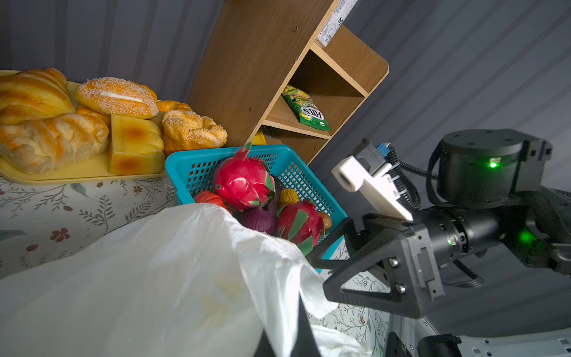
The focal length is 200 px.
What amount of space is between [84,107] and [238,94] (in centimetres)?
26.0

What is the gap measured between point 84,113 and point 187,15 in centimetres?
26.5

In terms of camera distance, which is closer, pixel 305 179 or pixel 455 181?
pixel 455 181

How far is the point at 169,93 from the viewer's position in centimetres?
51.1

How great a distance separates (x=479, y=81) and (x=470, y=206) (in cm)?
50.2

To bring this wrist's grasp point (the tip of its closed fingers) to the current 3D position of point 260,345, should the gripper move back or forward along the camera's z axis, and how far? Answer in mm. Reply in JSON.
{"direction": "back", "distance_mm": 34}

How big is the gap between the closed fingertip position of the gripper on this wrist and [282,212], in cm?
31.2

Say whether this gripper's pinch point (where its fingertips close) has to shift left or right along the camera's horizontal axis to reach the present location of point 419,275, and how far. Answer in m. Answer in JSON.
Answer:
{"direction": "right", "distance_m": 0.109}

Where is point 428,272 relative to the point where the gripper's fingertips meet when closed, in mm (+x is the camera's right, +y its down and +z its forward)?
(119, 21, 71)

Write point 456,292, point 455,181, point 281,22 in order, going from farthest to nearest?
point 456,292
point 281,22
point 455,181

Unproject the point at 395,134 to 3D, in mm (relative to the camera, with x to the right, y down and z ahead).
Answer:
(337, -126, 613)

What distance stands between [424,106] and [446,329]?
639 mm

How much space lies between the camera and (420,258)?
0.163 meters

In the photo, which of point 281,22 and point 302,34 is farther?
point 281,22

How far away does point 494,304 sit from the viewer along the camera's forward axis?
547mm

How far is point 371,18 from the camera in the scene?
60.7cm

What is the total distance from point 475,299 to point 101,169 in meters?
0.933

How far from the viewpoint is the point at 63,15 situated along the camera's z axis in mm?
311

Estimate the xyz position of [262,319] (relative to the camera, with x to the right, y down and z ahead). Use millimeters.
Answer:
(-9, 48, 73)

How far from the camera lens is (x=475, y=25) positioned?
48.9 centimetres

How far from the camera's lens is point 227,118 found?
1.469 feet

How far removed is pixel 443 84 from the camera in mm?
537

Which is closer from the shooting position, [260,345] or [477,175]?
[260,345]

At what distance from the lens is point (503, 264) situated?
20.68 inches

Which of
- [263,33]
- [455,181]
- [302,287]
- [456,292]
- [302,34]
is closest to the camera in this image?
[302,287]

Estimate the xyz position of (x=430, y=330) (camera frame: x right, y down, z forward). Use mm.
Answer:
(432, 424, 594)

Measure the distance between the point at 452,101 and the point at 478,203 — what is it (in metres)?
0.483
